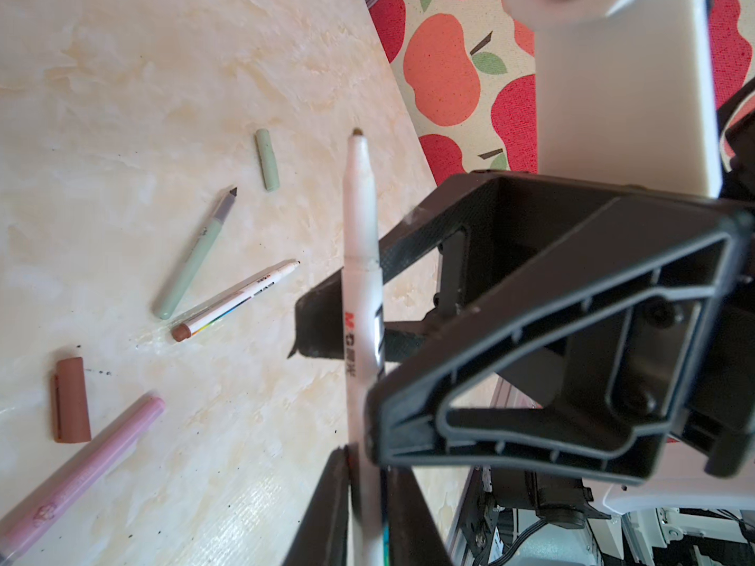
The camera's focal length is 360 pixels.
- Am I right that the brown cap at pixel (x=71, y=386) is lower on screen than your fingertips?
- no
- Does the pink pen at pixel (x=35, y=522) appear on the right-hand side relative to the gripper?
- no
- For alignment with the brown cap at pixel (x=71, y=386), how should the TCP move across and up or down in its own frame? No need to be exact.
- left 0.16 m, down 0.05 m
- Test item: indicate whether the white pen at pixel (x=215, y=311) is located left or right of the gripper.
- left
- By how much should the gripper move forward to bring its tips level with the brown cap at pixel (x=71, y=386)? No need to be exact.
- 0.08 m
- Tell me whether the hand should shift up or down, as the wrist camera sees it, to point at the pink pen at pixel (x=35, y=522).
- down
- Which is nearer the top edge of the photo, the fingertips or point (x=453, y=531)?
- the fingertips
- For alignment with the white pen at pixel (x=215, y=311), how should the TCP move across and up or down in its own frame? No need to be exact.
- left 0.11 m, down 0.06 m
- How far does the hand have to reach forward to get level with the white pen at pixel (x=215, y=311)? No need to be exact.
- 0.16 m
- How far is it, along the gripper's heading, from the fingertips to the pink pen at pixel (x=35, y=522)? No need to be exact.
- 0.04 m
